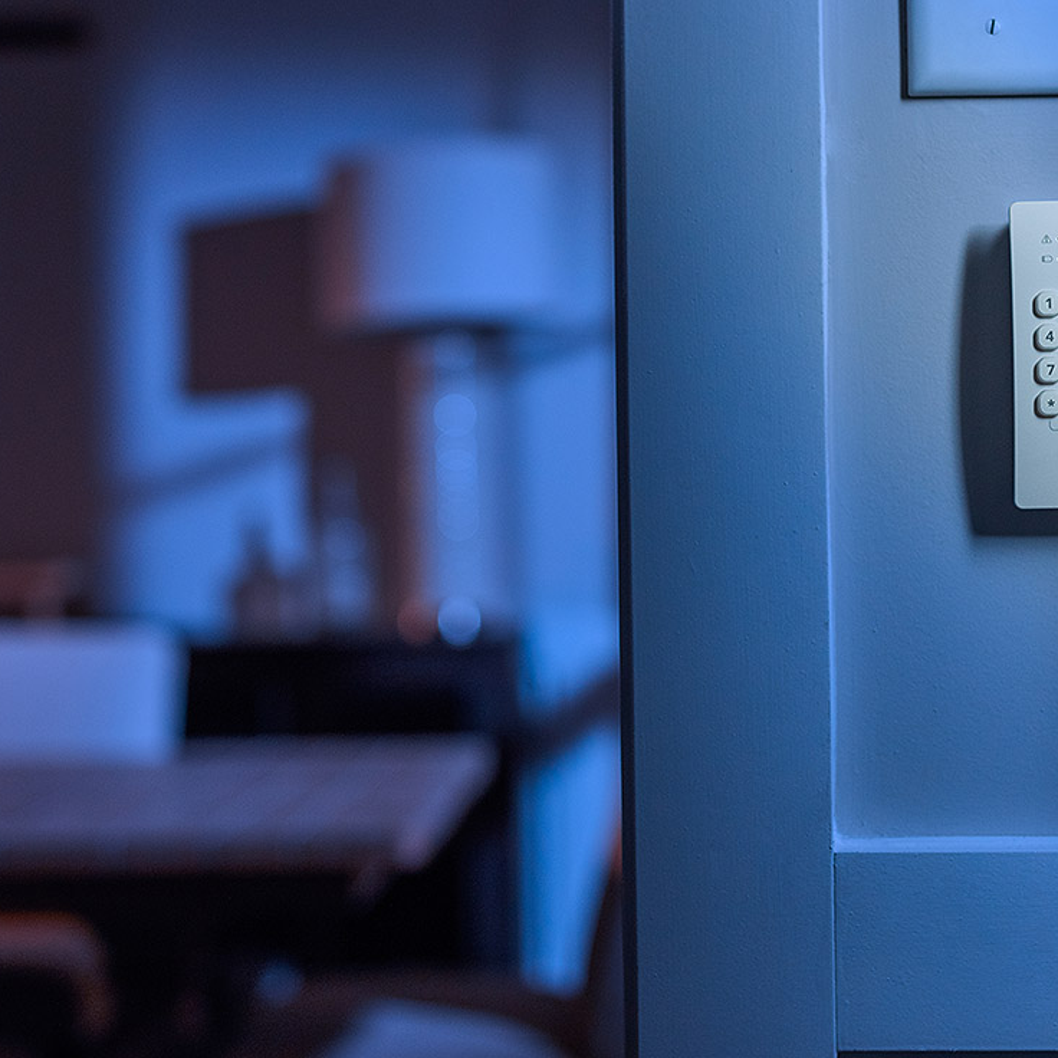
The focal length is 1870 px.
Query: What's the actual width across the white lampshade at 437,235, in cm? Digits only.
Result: 34.5
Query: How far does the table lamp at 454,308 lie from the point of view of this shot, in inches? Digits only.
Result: 108.1
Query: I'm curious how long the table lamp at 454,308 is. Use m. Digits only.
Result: 0.751
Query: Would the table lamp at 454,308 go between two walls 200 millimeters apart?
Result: no
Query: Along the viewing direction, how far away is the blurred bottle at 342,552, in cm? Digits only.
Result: 314.3
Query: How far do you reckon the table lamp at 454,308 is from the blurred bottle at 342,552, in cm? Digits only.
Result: 58.8
